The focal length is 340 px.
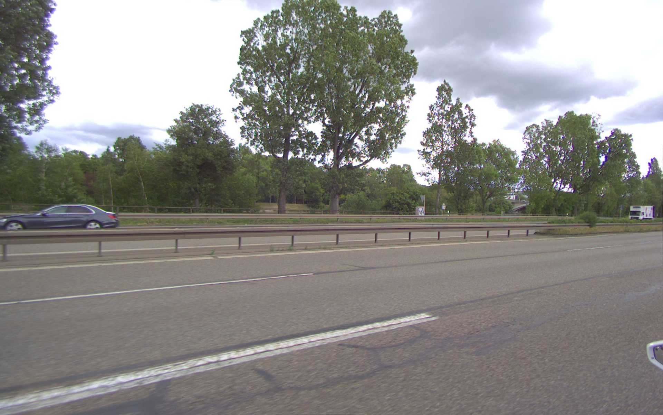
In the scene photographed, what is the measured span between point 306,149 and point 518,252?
3418 centimetres

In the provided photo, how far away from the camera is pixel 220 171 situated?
3218 cm

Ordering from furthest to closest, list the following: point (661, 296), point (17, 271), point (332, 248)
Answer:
point (332, 248)
point (17, 271)
point (661, 296)

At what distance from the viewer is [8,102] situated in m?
23.5

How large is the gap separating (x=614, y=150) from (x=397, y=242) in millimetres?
83514

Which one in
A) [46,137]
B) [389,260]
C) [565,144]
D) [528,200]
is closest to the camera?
[389,260]

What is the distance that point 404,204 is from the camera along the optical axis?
154 ft

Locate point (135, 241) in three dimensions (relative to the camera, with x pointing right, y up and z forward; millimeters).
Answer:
(-7056, -1094, 12097)

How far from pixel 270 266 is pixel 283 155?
99.4ft

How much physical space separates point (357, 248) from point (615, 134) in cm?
8788

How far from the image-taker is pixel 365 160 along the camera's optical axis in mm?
40912

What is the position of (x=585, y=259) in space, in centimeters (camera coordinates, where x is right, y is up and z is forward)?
(755, -144, 1021)

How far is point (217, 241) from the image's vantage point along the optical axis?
41.6 feet

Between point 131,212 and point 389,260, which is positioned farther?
point 131,212

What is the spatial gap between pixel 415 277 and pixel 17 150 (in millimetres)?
34036

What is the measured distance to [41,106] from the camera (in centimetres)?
2879

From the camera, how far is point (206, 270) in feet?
24.4

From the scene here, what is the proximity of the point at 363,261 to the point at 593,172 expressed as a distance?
292ft

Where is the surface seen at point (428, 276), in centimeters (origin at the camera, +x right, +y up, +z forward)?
(205, -138, 738)

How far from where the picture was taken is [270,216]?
1153 inches

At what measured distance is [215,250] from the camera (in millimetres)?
10615

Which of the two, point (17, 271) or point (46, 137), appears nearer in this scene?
point (17, 271)

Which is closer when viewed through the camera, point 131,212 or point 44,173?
point 131,212
